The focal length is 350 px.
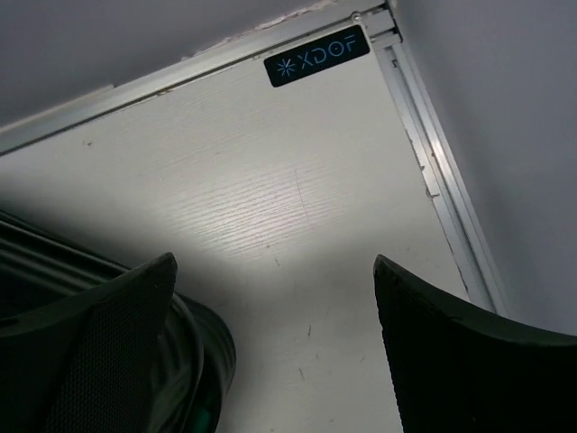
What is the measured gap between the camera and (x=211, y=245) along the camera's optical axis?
14.68 inches

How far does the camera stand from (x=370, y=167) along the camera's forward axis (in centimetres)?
36.7

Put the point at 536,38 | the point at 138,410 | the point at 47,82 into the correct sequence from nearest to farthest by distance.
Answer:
the point at 138,410 < the point at 536,38 < the point at 47,82

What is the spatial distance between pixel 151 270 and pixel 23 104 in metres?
0.365

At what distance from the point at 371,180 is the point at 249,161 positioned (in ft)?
0.427

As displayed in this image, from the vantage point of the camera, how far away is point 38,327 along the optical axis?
7.1 cm

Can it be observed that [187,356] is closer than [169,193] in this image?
Yes

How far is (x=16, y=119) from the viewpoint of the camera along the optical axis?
0.391m

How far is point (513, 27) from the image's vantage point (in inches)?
9.34

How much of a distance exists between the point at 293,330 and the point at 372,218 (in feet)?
0.466

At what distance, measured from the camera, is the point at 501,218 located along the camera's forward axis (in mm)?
331

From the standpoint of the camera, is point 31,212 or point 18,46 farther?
point 31,212

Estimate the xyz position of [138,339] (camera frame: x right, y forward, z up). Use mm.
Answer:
(-48, 111, -37)

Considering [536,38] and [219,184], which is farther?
[219,184]

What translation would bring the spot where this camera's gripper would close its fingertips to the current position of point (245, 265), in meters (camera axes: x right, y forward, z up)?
(-0.039, 0.221, -0.029)

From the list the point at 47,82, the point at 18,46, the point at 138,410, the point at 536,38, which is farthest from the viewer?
the point at 47,82

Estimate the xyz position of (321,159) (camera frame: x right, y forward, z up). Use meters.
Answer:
(0.034, 0.370, 0.066)

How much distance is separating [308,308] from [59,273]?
0.764 ft

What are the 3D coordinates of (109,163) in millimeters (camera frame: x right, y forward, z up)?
(-195, 381, 63)

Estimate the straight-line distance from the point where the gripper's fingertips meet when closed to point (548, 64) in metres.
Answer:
0.220

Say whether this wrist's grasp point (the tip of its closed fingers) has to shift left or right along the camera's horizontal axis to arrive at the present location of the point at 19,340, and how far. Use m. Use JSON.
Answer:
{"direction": "left", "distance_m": 0.042}

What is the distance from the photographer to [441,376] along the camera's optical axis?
8.2 centimetres

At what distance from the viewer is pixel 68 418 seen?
7.8cm

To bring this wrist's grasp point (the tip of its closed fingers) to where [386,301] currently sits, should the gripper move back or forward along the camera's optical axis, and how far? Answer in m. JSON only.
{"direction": "back", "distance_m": 0.022}

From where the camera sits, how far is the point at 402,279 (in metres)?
0.113

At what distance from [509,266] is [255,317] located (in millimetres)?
261

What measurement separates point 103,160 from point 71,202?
0.189 ft
